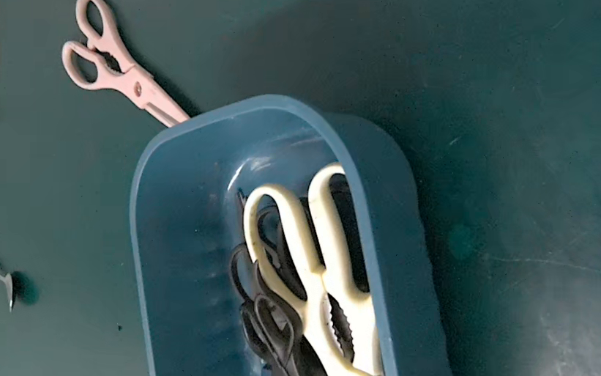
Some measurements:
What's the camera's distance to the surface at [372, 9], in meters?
0.246 m

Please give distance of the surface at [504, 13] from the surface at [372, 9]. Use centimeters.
6.5 cm

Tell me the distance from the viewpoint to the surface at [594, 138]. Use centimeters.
19.4 cm

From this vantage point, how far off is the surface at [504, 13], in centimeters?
20.9 cm

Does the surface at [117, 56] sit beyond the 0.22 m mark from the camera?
yes

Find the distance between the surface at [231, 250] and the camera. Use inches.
12.6 in

